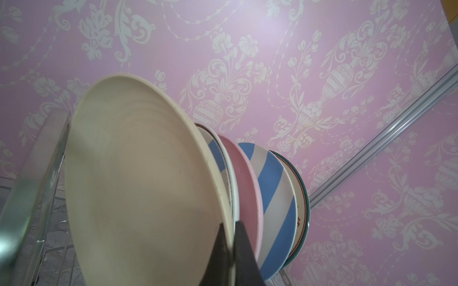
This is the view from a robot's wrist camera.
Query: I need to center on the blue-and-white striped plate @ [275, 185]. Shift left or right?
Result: Right for the blue-and-white striped plate @ [275, 185].
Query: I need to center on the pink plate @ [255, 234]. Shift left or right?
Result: Right for the pink plate @ [255, 234].
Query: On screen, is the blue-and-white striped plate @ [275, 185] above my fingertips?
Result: Yep.
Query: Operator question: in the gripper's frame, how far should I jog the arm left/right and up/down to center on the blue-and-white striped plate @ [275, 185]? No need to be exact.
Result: Move 0.07 meters right and 0.07 meters down.
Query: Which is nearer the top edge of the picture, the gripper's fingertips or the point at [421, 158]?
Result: The point at [421, 158] is closer to the top edge than the gripper's fingertips.
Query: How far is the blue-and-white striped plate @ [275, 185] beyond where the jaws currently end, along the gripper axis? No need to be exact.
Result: 0.12 meters more.
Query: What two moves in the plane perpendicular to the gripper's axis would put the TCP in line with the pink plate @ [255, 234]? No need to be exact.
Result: Move the gripper 0.03 meters right and 0.06 meters down.
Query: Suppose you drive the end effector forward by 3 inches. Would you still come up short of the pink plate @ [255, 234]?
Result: Nope
